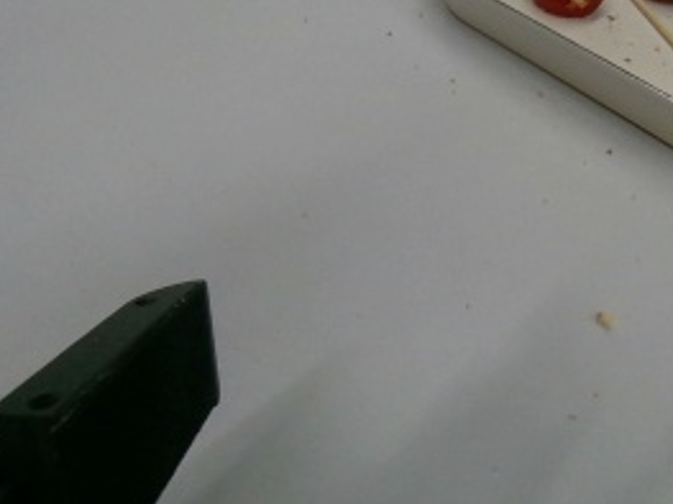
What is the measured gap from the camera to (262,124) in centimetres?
18.0

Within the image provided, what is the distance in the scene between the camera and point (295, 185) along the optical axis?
0.163 m

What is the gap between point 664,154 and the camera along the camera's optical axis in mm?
167

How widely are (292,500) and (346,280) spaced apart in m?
0.054

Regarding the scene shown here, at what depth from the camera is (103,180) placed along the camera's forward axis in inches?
6.55

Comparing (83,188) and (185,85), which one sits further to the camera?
(185,85)

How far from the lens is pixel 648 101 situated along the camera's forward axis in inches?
6.35

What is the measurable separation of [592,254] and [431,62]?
94mm

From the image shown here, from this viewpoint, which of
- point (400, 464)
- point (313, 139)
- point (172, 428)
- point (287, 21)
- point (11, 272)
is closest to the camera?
point (172, 428)

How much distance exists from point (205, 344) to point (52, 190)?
98mm

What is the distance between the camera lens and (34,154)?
0.174 meters

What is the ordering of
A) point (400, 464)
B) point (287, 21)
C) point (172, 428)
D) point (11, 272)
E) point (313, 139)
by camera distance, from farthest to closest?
point (287, 21), point (313, 139), point (11, 272), point (400, 464), point (172, 428)

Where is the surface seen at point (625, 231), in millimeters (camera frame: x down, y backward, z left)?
(-6, -149, -82)

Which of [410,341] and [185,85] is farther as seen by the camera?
[185,85]

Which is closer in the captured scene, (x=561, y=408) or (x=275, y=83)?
(x=561, y=408)

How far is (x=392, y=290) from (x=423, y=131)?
0.202 feet

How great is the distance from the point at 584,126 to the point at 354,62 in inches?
3.25

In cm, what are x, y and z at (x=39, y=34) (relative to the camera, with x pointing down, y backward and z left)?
(-7.6, -21.1, 10.3)

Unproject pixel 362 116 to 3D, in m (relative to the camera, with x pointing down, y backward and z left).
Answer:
(-0.044, -0.181, -0.009)

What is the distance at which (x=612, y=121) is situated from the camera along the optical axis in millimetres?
177

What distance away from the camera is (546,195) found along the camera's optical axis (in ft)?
0.519

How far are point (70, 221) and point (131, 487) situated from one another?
10.4cm

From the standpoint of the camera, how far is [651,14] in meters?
0.212
